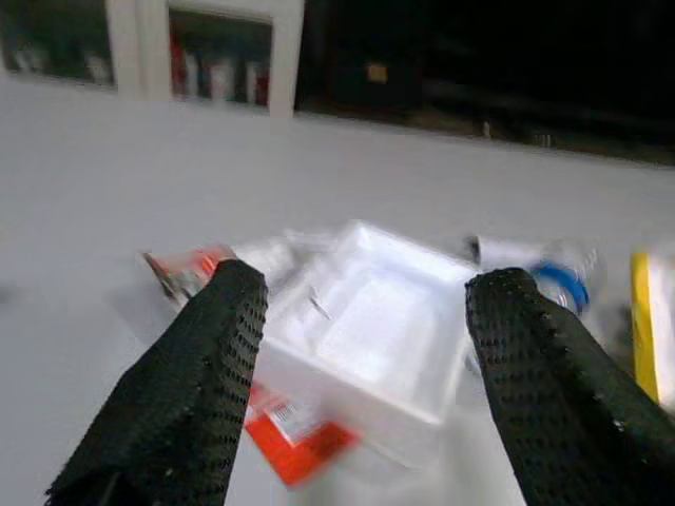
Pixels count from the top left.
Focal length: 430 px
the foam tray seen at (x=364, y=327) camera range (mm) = 265
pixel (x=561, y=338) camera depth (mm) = 69
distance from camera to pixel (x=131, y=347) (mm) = 224
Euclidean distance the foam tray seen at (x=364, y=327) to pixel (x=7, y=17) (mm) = 1118
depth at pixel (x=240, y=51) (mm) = 977
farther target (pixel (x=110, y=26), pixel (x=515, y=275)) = pixel (x=110, y=26)
